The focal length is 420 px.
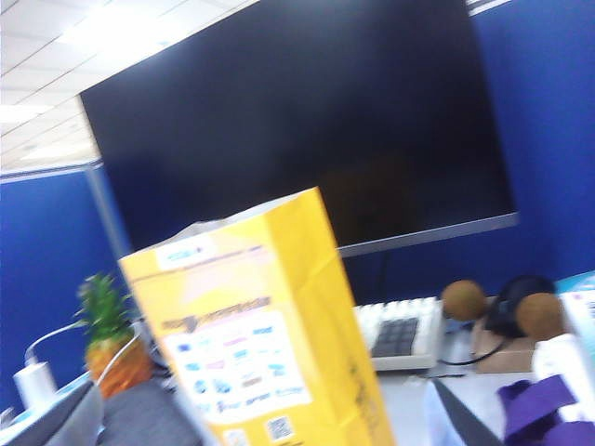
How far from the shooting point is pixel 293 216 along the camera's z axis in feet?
1.181

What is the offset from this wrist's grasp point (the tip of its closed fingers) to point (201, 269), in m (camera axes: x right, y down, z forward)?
(-0.074, 0.002, 0.250)

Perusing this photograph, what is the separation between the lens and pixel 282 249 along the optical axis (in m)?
0.334

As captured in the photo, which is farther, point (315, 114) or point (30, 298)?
point (30, 298)

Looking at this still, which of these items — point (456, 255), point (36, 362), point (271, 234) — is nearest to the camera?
point (271, 234)

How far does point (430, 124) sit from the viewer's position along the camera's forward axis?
52.2 cm

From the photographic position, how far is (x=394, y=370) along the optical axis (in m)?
0.599

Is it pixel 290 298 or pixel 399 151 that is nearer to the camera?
pixel 290 298

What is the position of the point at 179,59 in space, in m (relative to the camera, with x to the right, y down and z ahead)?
(-0.184, -0.242, 0.635)

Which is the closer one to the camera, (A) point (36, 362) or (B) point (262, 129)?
(B) point (262, 129)

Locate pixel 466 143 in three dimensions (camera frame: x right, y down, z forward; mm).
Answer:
(197, -94, 511)

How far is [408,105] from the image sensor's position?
0.526 meters

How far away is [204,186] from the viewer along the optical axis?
0.673 meters

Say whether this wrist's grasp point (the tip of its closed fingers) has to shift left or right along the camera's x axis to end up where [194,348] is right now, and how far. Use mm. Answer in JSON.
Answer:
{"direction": "left", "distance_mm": 86}

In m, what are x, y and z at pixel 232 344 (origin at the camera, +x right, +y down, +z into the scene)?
(-0.059, 0.104, 0.357)

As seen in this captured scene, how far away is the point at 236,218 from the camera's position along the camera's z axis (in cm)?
42.1

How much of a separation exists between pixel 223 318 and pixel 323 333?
3.32 inches

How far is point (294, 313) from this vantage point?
0.334 meters

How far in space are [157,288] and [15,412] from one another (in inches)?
25.04

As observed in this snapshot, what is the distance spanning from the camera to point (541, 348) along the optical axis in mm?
424

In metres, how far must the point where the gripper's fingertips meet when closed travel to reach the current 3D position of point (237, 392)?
0.299

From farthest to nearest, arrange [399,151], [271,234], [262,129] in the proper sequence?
[262,129]
[399,151]
[271,234]

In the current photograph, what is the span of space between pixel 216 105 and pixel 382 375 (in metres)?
0.459

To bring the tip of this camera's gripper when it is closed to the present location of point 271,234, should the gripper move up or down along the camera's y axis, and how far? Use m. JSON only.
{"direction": "up", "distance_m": 0.027}

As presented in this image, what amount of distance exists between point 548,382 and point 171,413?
1.622 ft

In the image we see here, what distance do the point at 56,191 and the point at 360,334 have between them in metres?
0.804

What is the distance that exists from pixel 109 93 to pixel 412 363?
0.627 meters
